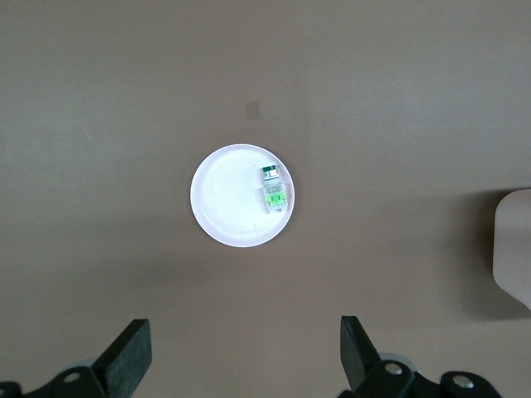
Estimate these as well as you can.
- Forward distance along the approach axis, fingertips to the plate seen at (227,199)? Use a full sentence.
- The remaining forward travel before the fingers are even with the plate seen at (227,199) is 42.8cm.
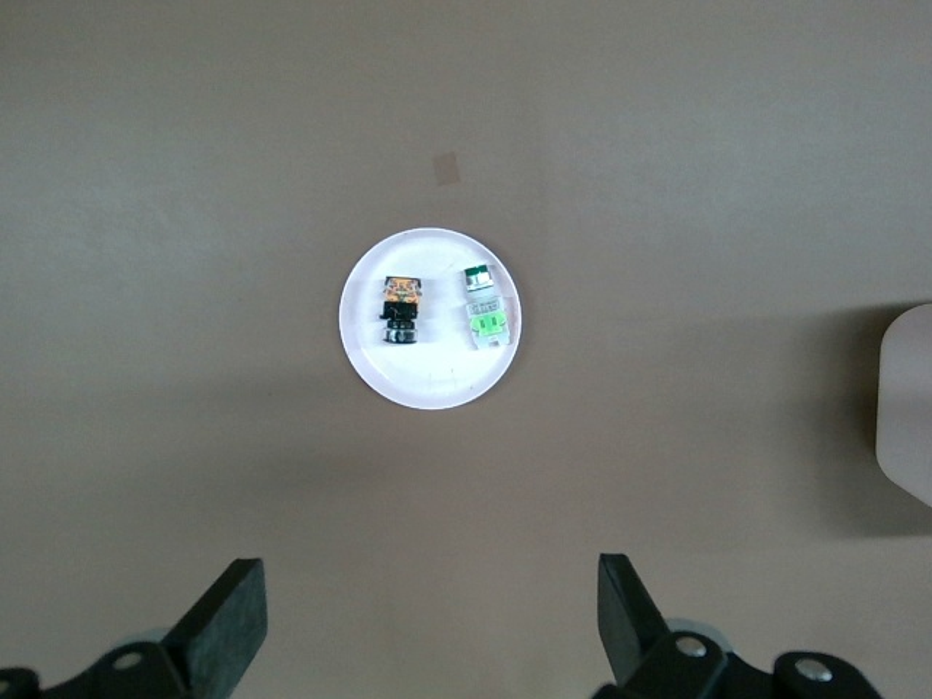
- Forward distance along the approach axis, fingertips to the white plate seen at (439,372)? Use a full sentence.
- The remaining forward travel before the fingers are even with the white plate seen at (439,372) is 43.6cm.
